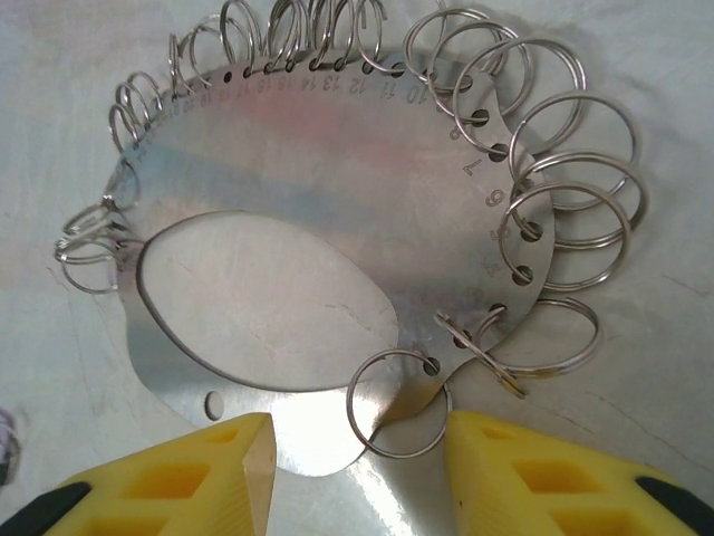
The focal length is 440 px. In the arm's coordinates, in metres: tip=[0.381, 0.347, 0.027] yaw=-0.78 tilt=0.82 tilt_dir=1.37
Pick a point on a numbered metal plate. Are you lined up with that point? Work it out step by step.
Numbered metal plate: pixel (348, 155)
Spot straight below the gripper: (389, 425)
Offset right in the picture ≈ -0.010 m
Offset up in the picture ≈ 0.071 m
Picture right, in the arm's axes = (cos(yaw), sin(yaw)) = (cos(-0.78), sin(-0.78)) = (0.711, -0.703)
Picture up, in the arm's axes = (-sin(yaw), cos(yaw)) = (0.703, 0.711)
Move = offset right * picture right + offset up * picture up = -0.010 * (0.711, -0.703) + 0.071 * (0.703, 0.711) = (0.043, 0.058) m
Target = tip + move = (0.381, 0.347) + (0.043, 0.058) = (0.424, 0.405) m
Distance to move = sqrt(0.043^2 + 0.058^2) = 0.072 m
Lined up (within 0.02 m)? 0.072 >= 0.02, so no
